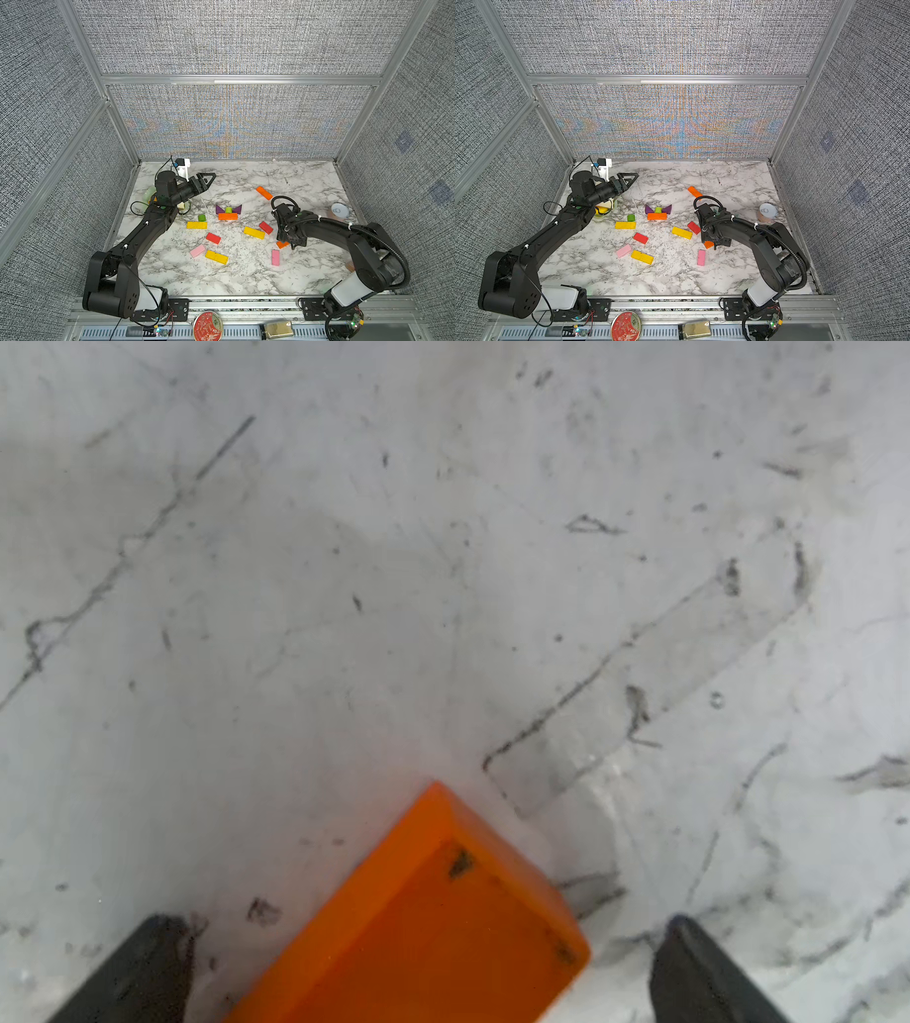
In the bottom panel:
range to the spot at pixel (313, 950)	9.3 centimeters
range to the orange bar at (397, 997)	9.0 centimeters
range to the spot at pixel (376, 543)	8.7 centimeters
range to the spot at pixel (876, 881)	11.3 centimeters
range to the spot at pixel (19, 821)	8.9 centimeters
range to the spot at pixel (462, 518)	8.8 centimeters
